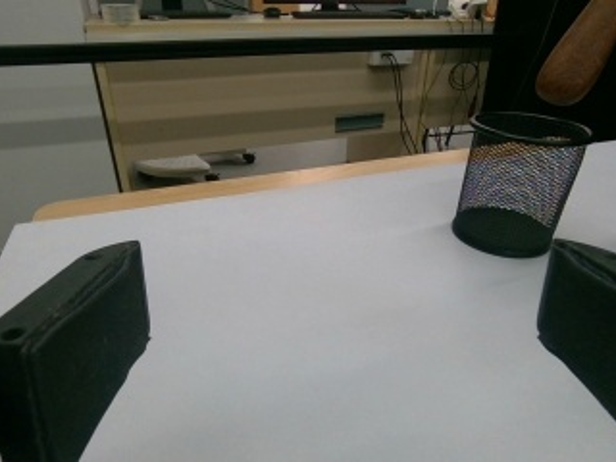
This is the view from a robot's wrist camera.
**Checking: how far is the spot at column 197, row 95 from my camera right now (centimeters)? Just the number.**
135.7

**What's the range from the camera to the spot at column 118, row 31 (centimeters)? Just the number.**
114.4

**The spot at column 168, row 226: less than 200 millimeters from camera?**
No.

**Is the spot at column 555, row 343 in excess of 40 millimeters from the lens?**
Yes.

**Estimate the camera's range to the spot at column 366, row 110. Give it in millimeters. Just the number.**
1602

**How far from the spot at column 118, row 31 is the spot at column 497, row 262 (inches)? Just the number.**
47.5

